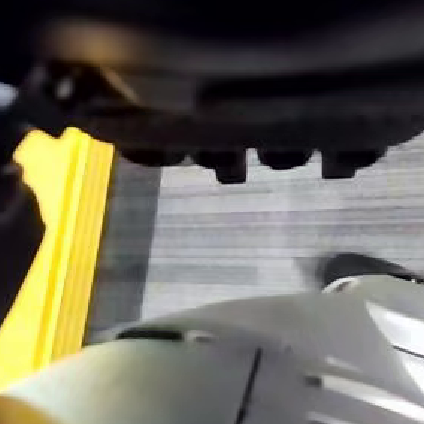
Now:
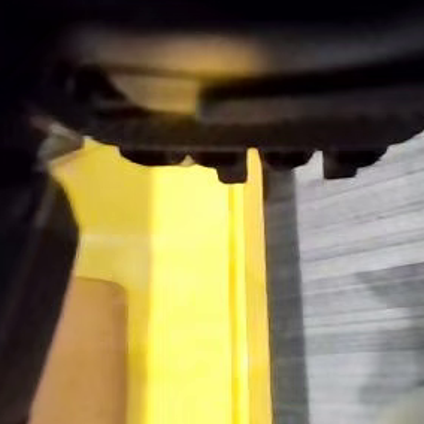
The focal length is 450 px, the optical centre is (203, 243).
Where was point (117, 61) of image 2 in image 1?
on the gripper
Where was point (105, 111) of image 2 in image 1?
on the gripper
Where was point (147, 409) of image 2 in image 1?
out of view
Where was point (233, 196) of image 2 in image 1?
hidden
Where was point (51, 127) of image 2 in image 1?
on the gripper
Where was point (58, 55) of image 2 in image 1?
on the gripper
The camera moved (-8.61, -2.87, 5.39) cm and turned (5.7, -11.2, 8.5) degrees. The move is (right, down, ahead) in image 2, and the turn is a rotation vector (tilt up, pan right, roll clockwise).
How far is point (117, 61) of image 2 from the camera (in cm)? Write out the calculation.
In image 1: it moves with the camera, so can't triangulate
Depth ≈ 5.5 cm
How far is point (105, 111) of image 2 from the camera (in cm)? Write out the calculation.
In image 1: it moves with the camera, so can't triangulate
Depth ≈ 6.4 cm
